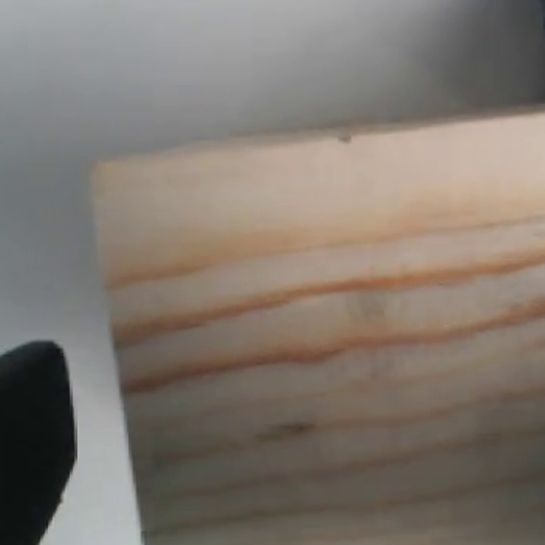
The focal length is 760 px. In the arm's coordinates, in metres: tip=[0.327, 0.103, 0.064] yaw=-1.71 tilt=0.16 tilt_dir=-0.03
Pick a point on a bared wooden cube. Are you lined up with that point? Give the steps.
Bared wooden cube: pixel (390, 353)
Going straight down, the gripper lands at: (384, 441)
Offset right in the picture ≈ 0.000 m
Offset up in the picture ≈ 0.020 m
Picture right, in the arm's axes = (cos(yaw), sin(yaw)) = (cos(-1.71), sin(-1.71)) = (-0.139, -0.990)
Picture up, in the arm's axes = (-sin(yaw), cos(yaw)) = (0.990, -0.139)
Move = offset right × picture right + offset up × picture up = 0.000 × (-0.139, -0.990) + 0.020 × (0.990, -0.139) = (0.020, -0.003) m
New position = tip + move = (0.327, 0.103) + (0.020, -0.003) = (0.347, 0.100) m
Distance to move = √(0.020² + (-0.003)²) = 0.02022 m
Lined up (within 0.02 m)? 0.02022 ≥ 0.02, so no
